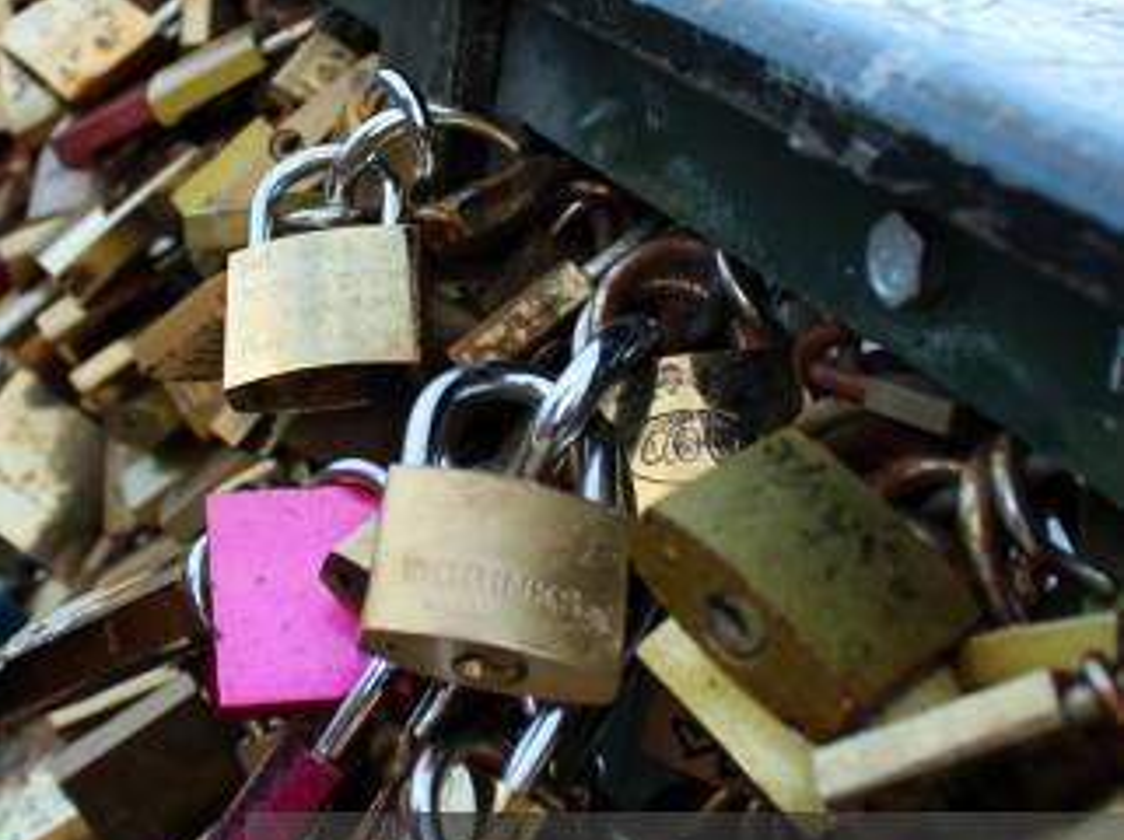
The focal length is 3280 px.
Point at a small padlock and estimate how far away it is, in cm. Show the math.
Location: (509, 540)
Opposite edges: (477, 687), (604, 334)
Apparent size = sqrt((604 - 477)^2 + (687 - 334)^2) = 375 px
Actual size ≈ 5.2 cm
Distance = focal length * actual size / apparent size = 3280 * 5.2 / 375 = 45.5 cm
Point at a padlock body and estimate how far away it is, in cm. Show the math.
Location: (803, 582)
Opposite edges: (663, 502), (933, 663)
Apparent size = sqrt((933 - 663)^2 + (663 - 502)^2) = 314 px
Actual size ≈ 4.1 cm
Distance = focal length * actual size / apparent size = 3280 * 4.1 / 314 = 42.8 cm
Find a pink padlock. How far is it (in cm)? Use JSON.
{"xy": [285, 799], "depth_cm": 53.0}
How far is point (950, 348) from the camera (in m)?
0.43
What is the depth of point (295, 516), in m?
0.52
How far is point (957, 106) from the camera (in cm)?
41.0
